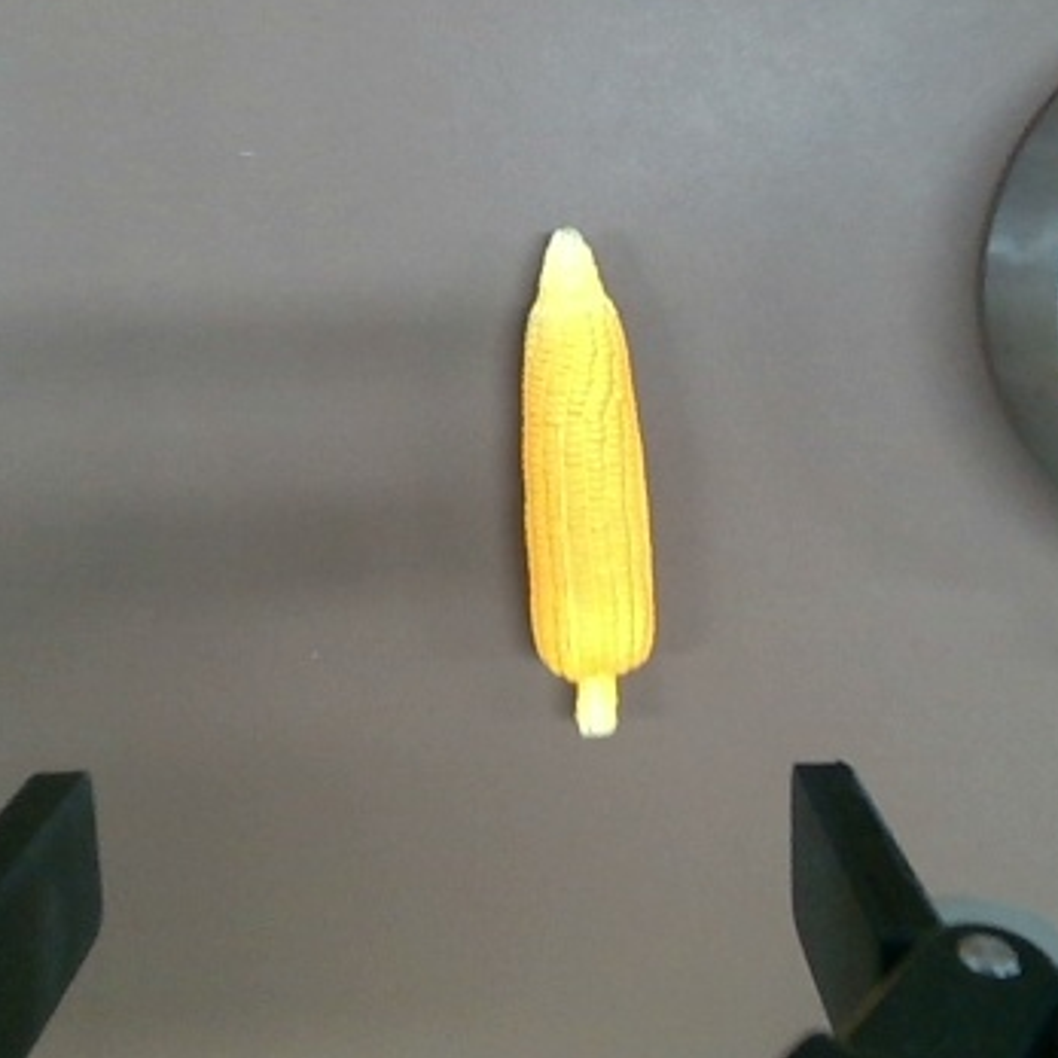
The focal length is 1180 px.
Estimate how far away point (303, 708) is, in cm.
51.3
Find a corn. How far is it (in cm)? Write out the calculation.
Location: (589, 547)
Edge pixels: (568, 229), (601, 734)
Size in the image = sqrt((601 - 568)^2 + (734 - 229)^2) = 506 px
Real size ≈ 20.7 cm
Depth = focal length * real size / size in the image = 1180 * 20.7 / 506 = 48.3 cm
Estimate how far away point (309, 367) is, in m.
0.491
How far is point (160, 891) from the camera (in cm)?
52.5
